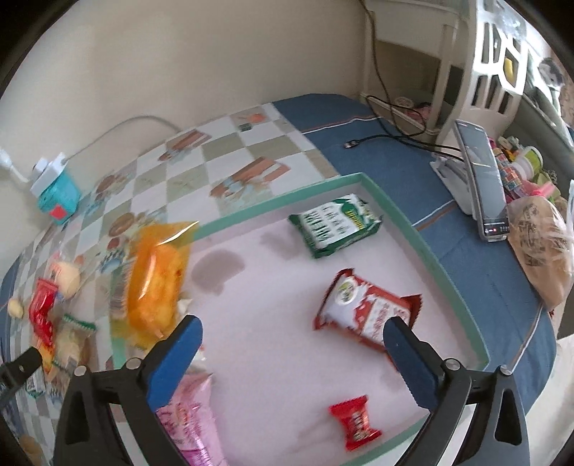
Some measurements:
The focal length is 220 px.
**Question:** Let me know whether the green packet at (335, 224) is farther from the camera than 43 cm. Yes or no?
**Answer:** No

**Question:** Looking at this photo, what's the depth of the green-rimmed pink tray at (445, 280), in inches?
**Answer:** 6.1 in

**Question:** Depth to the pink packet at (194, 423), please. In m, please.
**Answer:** 0.106 m

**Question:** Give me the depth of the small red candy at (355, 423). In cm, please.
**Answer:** 11.6 cm

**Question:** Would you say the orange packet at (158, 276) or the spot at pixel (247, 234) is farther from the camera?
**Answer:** The spot at pixel (247, 234)

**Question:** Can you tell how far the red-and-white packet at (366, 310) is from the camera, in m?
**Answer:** 0.149 m

